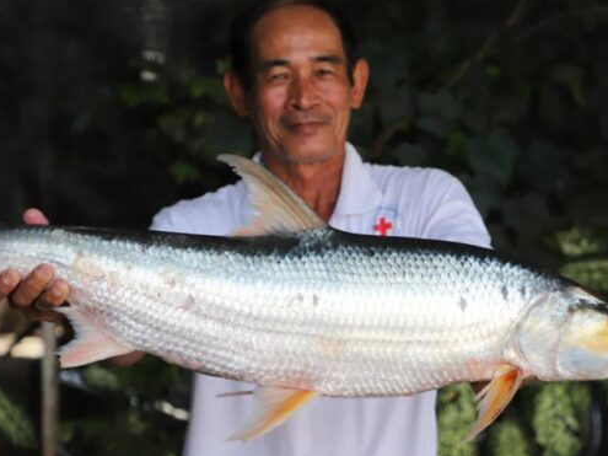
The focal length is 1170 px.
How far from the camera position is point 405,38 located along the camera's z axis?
448 centimetres

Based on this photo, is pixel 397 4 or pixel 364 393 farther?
pixel 397 4

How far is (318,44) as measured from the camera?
114 inches

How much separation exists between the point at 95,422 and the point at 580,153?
85.2 inches

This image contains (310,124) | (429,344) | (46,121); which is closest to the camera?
(429,344)

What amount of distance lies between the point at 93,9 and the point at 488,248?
2349 mm

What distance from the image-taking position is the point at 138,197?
4371 millimetres

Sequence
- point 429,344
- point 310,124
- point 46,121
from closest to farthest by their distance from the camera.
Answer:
1. point 429,344
2. point 310,124
3. point 46,121

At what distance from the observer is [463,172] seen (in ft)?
14.1

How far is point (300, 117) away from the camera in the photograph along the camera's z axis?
2.86 m

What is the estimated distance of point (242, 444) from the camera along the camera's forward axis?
2.81 meters

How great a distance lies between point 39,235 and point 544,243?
8.03ft

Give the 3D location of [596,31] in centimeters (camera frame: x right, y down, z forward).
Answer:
(120, -81, 478)

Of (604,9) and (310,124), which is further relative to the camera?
(604,9)

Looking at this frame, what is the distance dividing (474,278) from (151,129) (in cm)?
226

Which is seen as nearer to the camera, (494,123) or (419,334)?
(419,334)

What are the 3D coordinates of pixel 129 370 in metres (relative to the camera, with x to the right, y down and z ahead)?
(-0.62, 0.51, 4.16)

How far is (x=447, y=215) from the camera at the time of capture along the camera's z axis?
2820 mm

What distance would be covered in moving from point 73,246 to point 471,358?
32.4 inches

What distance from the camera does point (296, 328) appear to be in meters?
2.33

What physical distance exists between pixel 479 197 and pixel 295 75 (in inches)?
58.9

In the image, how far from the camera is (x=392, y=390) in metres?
2.35

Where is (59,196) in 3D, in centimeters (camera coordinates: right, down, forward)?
(-88, -12, 422)
